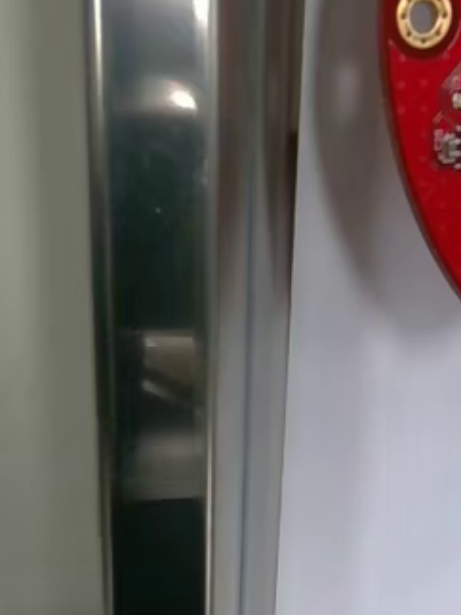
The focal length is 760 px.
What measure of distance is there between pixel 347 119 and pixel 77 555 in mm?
69

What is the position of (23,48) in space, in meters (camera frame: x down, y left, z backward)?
(-0.031, 0.025, -0.093)

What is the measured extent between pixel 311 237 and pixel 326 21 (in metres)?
0.026

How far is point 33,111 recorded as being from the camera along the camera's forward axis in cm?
9.4

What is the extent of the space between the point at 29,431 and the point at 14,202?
3.0 centimetres

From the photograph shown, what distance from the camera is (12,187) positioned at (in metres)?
0.095

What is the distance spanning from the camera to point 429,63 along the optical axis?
0.289ft

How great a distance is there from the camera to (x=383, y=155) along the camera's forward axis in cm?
10.1

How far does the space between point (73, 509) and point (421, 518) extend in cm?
5.1

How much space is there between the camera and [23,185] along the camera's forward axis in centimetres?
9.5

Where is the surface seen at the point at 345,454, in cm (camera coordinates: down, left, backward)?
(2.1, -1.6, -10.7)

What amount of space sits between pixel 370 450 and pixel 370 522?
1.1cm

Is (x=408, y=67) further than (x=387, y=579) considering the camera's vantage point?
No

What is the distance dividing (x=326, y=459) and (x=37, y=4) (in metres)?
0.069

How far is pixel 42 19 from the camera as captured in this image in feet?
0.303

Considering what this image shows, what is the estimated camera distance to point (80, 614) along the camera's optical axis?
0.345 feet

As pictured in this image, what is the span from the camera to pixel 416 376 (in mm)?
106

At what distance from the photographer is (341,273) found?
10.2cm

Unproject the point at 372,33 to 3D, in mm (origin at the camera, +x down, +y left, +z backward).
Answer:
(-33, -17, -99)
